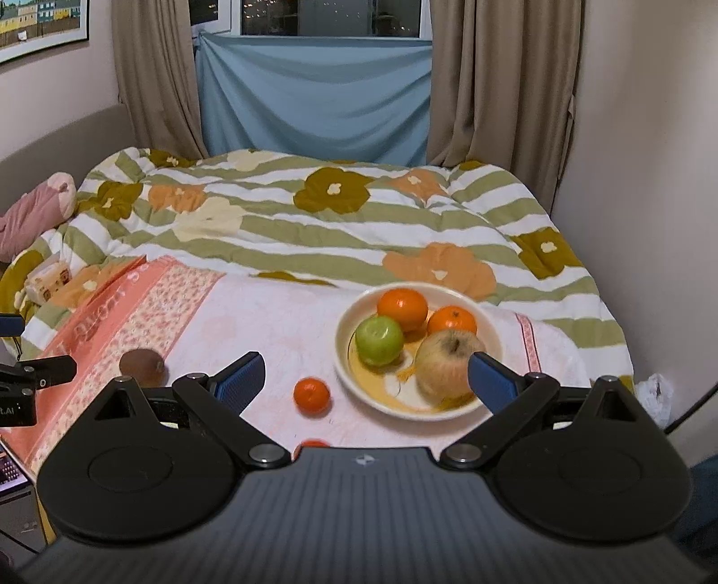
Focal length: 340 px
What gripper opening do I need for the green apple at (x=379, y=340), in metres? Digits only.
0.054
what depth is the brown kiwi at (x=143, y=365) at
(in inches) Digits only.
12.2
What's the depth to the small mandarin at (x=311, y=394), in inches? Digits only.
12.2
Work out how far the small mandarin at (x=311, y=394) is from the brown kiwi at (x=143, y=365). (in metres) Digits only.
0.198
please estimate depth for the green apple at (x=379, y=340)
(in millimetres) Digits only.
345
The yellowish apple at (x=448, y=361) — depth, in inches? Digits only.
11.8
